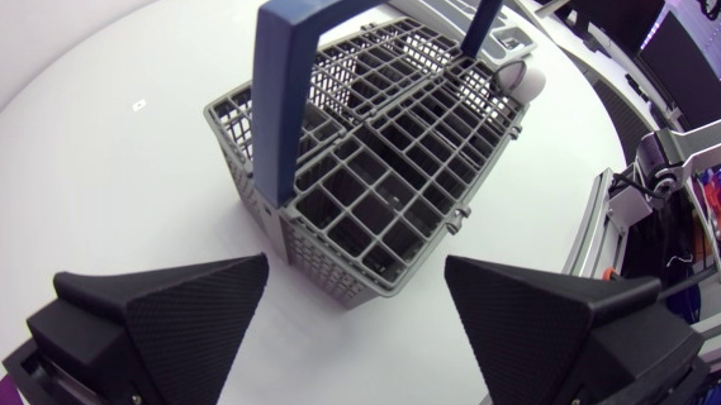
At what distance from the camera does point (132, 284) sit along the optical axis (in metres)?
0.05

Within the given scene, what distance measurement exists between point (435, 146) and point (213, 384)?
164 millimetres

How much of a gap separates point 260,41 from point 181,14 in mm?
540

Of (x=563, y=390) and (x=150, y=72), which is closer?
(x=563, y=390)

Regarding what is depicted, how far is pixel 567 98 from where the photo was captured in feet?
1.59

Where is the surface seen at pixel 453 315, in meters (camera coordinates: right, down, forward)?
(0.085, 0.105, 0.240)

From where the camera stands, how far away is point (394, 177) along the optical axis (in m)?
0.14

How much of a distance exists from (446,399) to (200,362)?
22.8 centimetres

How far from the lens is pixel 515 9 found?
903mm

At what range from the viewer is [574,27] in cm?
88.2

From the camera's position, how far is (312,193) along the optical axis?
0.13 metres

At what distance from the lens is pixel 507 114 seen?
0.655ft

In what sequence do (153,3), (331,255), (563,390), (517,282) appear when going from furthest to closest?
(153,3)
(331,255)
(517,282)
(563,390)

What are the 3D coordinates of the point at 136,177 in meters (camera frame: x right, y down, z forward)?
(-0.238, -0.023, 0.236)

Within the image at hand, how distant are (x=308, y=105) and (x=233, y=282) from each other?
11.3cm

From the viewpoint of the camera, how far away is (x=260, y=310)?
213 mm

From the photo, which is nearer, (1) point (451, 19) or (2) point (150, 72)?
(2) point (150, 72)

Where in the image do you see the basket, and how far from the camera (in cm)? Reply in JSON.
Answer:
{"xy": [369, 162], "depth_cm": 15.0}
